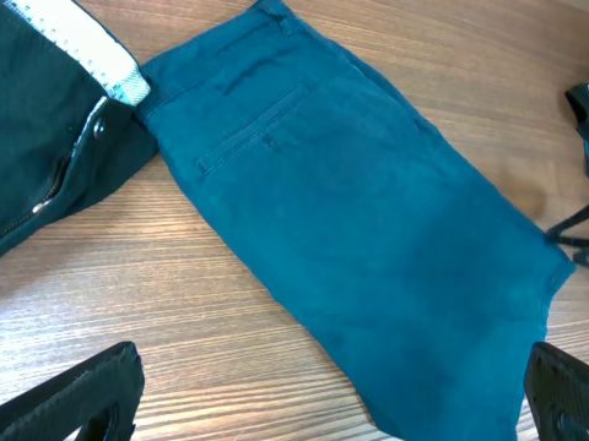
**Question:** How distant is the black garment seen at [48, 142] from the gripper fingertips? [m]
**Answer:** 0.231 meters

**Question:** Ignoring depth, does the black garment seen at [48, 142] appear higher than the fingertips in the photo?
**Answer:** yes

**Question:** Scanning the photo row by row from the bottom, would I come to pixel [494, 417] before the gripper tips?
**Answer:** yes

